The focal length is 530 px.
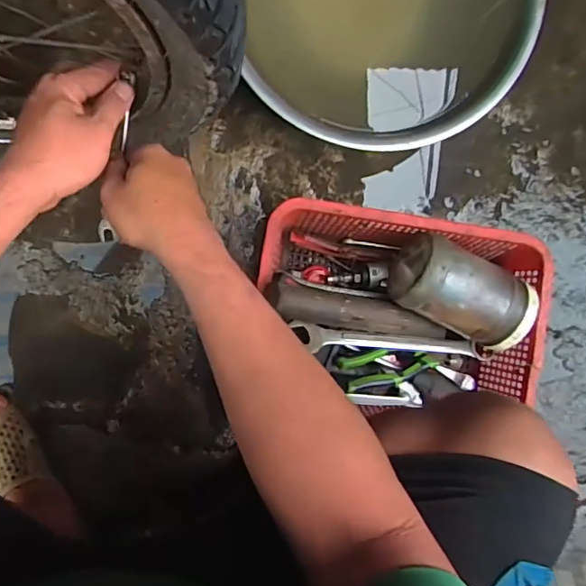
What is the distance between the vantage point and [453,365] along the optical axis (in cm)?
70.4

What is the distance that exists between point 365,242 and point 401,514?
1.378ft

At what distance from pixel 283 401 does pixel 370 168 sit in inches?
17.78

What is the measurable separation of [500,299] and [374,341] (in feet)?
0.519

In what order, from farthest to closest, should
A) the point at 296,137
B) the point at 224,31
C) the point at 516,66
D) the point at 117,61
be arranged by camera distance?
1. the point at 296,137
2. the point at 516,66
3. the point at 117,61
4. the point at 224,31

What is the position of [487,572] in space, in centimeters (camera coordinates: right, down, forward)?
(12.7, 18.4, 35.5)

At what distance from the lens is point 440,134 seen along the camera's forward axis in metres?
0.604

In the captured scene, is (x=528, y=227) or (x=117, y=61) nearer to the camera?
(x=117, y=61)

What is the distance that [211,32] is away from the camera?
0.318 metres

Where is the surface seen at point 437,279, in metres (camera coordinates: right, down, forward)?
(0.158, -0.015, 0.594)

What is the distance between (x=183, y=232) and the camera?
0.391 m

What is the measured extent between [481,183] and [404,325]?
23.2cm

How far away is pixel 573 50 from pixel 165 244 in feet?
2.182

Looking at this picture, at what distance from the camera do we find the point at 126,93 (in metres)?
0.442

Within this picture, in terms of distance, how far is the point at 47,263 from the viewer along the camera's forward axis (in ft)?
2.155

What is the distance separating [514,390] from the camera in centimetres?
65.3

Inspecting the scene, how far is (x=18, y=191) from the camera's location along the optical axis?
356 mm

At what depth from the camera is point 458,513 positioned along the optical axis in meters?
0.369

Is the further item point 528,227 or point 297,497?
point 528,227

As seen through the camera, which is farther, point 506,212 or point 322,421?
point 506,212

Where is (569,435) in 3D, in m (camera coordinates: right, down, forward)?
(0.372, 0.193, 0.736)

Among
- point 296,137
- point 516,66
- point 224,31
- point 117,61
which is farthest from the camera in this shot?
point 296,137

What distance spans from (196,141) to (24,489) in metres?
0.458
